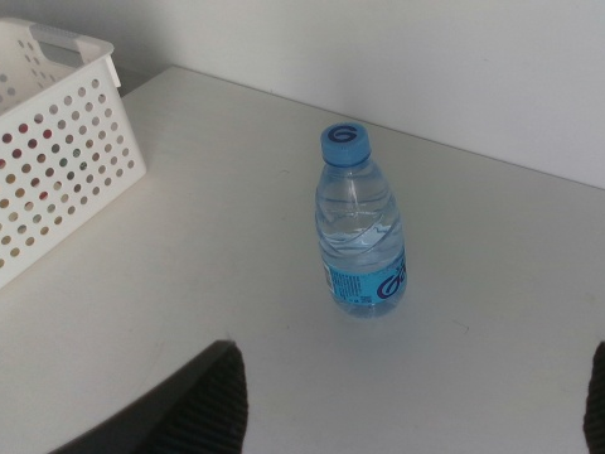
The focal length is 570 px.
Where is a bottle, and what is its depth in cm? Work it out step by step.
Pixel: (358, 221)
Edge pixels: (317, 227), (399, 212)
Apparent size = √((399 − 317)² + (227 − 212)²) = 83 px
Actual size ≈ 6.0 cm
Distance = focal length × actual size / apparent size = 570 × 6.0 / 83 = 41.2 cm
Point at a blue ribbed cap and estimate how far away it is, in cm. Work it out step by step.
Pixel: (344, 138)
Edge pixels: (321, 147), (368, 141)
Apparent size = √((368 − 321)² + (147 − 141)²) = 47 px
Actual size ≈ 3.0 cm
Distance = focal length × actual size / apparent size = 570 × 3.0 / 47 = 36.4 cm
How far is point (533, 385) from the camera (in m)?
0.417
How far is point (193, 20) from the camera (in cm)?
71.1
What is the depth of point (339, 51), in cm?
62.1
